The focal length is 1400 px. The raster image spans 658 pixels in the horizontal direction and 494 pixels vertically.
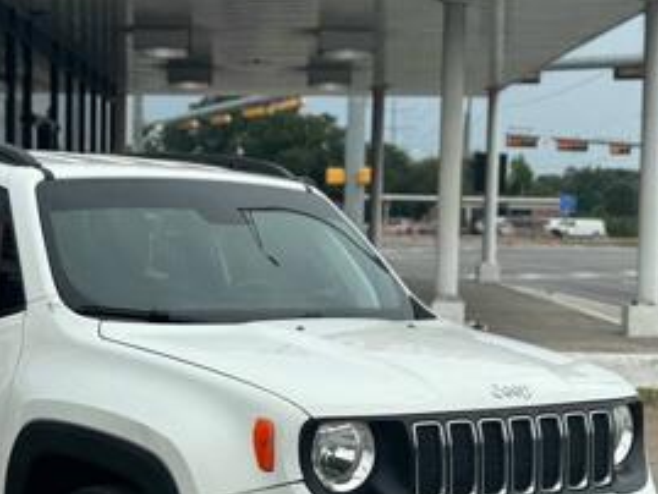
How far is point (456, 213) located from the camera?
15216 millimetres

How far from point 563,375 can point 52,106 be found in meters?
14.9

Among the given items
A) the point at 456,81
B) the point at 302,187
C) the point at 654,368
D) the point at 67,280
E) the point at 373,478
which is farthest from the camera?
the point at 456,81

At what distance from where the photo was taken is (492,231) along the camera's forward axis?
1064 inches

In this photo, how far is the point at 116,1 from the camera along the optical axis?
15.5m

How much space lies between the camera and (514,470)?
13.8 ft

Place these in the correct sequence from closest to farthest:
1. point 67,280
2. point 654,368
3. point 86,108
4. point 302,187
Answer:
point 67,280
point 302,187
point 654,368
point 86,108

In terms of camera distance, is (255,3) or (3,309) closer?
(3,309)

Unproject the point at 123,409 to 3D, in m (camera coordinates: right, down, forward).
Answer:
(-0.62, 0.49, 4.18)

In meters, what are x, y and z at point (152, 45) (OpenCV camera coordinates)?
(-2.49, -2.85, 19.88)

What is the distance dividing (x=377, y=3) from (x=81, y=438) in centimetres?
1202

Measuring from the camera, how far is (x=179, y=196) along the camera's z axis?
5.33 meters

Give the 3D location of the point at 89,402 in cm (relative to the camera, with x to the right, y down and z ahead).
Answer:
(-74, 48, 429)

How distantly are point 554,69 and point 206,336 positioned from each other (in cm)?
1743

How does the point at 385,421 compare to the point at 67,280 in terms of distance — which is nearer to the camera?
the point at 385,421

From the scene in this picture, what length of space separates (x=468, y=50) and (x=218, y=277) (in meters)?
15.7

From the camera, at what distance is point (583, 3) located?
15426 mm

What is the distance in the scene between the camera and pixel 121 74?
2249 cm

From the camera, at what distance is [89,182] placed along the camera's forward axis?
5148mm

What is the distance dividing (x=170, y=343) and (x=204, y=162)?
178 cm

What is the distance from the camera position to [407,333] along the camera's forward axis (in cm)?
489

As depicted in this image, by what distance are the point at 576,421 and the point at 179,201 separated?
69.3 inches

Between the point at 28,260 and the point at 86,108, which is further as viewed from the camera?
the point at 86,108
